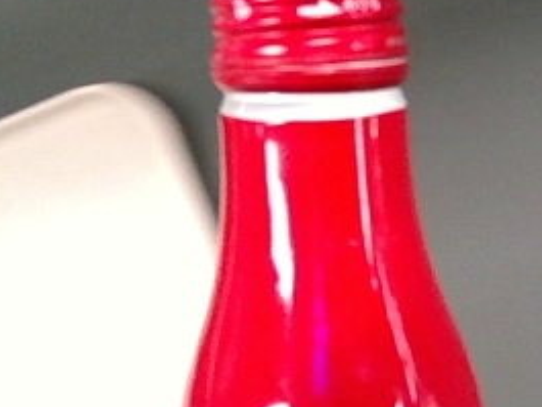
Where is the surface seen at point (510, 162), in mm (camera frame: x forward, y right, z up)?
(357, 111, 19)

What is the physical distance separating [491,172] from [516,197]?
0.64 inches

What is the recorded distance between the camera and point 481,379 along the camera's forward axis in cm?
36.6

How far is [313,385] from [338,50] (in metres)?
0.044

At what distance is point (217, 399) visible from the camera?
0.111m

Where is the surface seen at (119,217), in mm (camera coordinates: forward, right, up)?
(397, -72, -7)

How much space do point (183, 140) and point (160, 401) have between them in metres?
0.130

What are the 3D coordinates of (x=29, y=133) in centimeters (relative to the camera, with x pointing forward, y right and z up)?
(40.3, -11.5, 3.3)

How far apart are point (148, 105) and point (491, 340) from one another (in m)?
0.198

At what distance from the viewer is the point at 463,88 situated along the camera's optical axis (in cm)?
36.0

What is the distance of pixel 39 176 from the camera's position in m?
0.404

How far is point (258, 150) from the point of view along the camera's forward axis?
4.17 inches

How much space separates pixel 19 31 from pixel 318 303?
0.337m

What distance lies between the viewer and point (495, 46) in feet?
1.168

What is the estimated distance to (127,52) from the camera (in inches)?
15.41

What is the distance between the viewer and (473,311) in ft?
1.197

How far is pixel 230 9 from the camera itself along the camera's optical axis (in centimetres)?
10.7

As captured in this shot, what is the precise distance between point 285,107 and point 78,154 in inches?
12.19
